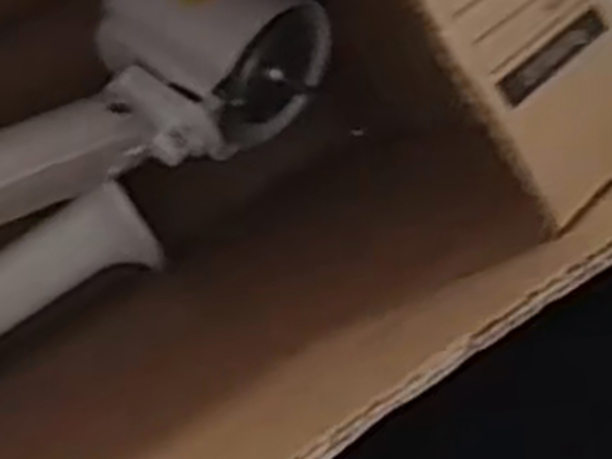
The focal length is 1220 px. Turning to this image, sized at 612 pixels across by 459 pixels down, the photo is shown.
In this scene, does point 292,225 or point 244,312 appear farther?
point 292,225

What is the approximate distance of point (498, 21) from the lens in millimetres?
439

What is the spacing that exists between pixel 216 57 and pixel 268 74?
0.042 metres

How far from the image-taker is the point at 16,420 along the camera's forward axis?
72.7cm

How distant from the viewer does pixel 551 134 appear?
442 mm

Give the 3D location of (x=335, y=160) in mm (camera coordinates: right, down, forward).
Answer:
(20, -49, 867)

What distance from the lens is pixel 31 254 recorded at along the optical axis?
32.93 inches

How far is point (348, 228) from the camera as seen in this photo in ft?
2.867

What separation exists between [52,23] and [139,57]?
0.239ft

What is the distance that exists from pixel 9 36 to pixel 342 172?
253 mm

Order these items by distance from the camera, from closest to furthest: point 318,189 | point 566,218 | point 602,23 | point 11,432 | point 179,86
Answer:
point 566,218, point 602,23, point 11,432, point 179,86, point 318,189

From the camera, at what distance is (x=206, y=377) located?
697 millimetres

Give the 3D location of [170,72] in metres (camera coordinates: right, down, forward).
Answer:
(-0.090, -0.104, 0.803)

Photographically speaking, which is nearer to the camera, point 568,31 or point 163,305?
point 568,31

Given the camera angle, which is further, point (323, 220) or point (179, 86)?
point (323, 220)

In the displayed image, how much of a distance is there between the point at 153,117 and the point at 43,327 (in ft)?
0.530

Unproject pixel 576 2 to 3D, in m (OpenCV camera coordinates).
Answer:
(0.105, -0.088, 0.478)

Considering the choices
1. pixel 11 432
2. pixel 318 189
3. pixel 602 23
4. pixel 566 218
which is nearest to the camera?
pixel 566 218

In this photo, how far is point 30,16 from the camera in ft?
2.748

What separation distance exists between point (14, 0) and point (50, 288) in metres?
0.202

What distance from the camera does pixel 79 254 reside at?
0.833 meters

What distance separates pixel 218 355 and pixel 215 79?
0.188m

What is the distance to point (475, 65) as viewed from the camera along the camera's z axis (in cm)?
42.5
